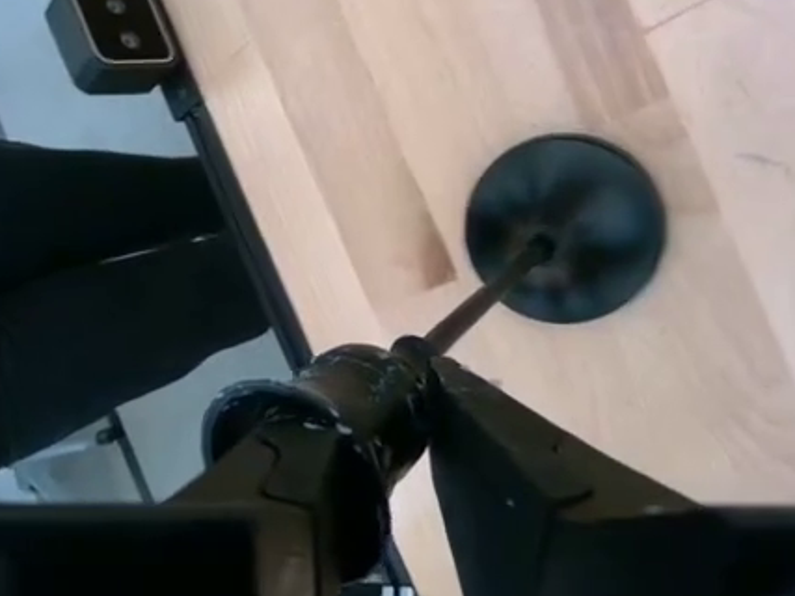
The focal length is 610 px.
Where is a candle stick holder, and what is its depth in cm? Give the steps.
Pixel: (566, 230)
Edges: (466, 229), (665, 229)
Size in pixels = 665 − 466 = 199 px
True size ≈ 6.5 cm
Depth = focal length × true size ÷ size in pixels = 610 × 6.5 ÷ 199 = 19.9 cm
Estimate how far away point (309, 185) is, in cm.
27.0
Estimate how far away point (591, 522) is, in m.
0.053
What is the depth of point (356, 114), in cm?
24.8
